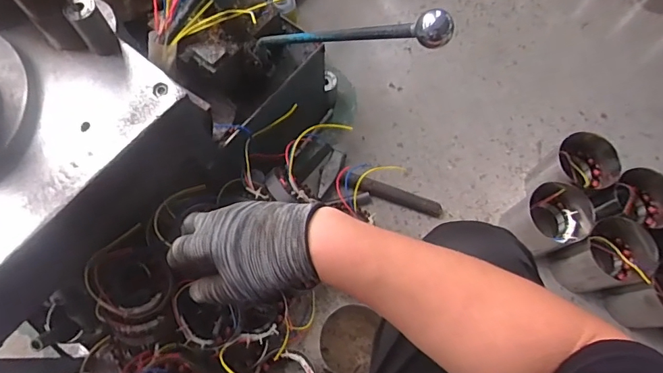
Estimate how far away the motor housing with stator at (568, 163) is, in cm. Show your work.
Opposite edges: (526, 176), (620, 174)
Real size ≈ 19.8 cm
Apparent size = √((620 − 526)² + (176 − 174)²) = 94 px
Focal length ≈ 440 px
Distance from the camera = focal length × real size / apparent size = 440 × 19.8 / 94 = 92.7 cm
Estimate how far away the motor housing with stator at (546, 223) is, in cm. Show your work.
Opposite edges: (522, 242), (585, 194)
Real size ≈ 16.3 cm
Apparent size = √((585 − 522)² + (242 − 194)²) = 79 px
Distance from the camera = focal length × real size / apparent size = 440 × 16.3 / 79 = 90.8 cm
